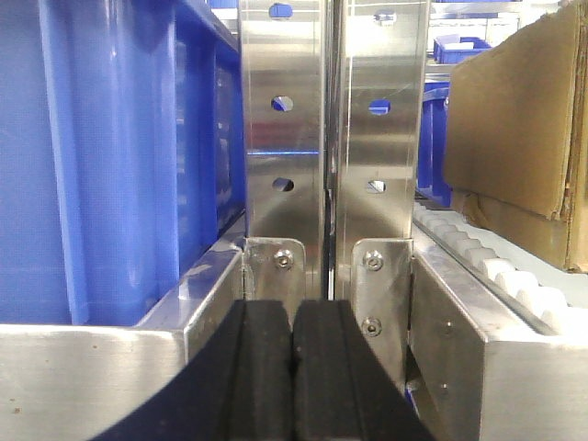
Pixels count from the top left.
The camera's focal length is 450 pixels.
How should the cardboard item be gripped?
Grip it gently but firmly so the cardboard isn't crushed.
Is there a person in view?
No, there is no person in view.
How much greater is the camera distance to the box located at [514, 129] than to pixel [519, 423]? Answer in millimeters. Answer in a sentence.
The extra depth of the box located at [514, 129] over pixel [519, 423] is 192mm.
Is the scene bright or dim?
Bright and evenly lit.
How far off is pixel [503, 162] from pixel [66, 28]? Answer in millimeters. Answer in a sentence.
A string stretched from pixel [66, 28] to pixel [503, 162] would measure 360mm.
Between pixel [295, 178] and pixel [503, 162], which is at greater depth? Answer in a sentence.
Comparing pixel [503, 162] and pixel [295, 178], the more distant object is pixel [503, 162].
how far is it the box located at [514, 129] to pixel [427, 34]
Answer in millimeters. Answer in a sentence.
From the box located at [514, 129] to pixel [427, 34] it is 163mm.
